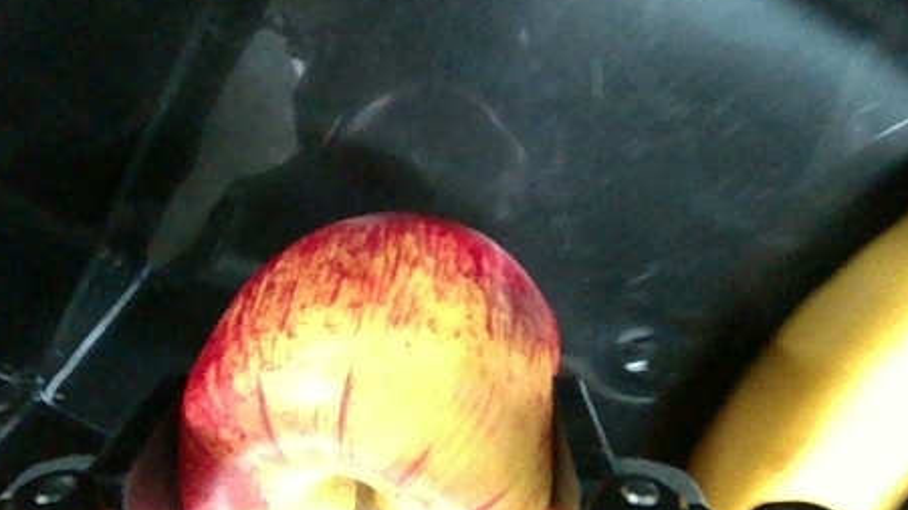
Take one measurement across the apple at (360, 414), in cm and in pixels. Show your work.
Physical size ≈ 6.2 cm
Edges: (182, 414), (551, 414)
Size in pixels = 551 - 182 = 369 px
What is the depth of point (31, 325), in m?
0.208
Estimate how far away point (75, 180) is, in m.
0.182
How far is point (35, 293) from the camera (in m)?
0.196
